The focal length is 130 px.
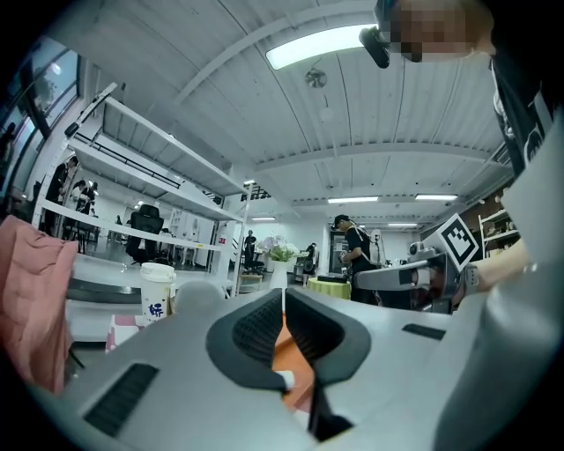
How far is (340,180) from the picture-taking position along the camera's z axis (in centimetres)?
274.0

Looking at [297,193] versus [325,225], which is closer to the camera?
[297,193]

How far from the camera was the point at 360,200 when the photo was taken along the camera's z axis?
2.821m

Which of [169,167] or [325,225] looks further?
[325,225]

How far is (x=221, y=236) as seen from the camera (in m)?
1.766

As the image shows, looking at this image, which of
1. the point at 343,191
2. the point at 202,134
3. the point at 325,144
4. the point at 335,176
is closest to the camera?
the point at 202,134

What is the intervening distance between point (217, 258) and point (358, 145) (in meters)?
2.886

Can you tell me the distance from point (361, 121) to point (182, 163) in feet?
7.838

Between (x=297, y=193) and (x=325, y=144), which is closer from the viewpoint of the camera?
(x=325, y=144)

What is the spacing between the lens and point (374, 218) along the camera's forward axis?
457.7 cm

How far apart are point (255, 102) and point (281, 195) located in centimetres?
261.7

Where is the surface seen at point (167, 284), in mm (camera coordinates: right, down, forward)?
(-255, 136, 230)

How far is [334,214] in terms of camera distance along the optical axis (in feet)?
15.948

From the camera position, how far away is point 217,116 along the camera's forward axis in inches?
63.08

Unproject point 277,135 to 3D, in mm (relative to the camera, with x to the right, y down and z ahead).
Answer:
(-73, -1474, 1952)

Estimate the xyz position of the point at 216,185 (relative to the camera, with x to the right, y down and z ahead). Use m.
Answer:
(-0.904, -0.543, 1.700)

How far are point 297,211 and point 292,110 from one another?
3.642 meters

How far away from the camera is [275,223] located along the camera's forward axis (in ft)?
17.443

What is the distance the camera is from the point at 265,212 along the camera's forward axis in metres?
5.152

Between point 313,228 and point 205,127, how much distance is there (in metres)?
4.269

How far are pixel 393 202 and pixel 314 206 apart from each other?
2.368 meters

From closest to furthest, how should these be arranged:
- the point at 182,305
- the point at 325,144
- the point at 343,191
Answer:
the point at 182,305 → the point at 325,144 → the point at 343,191

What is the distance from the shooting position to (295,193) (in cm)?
389.0
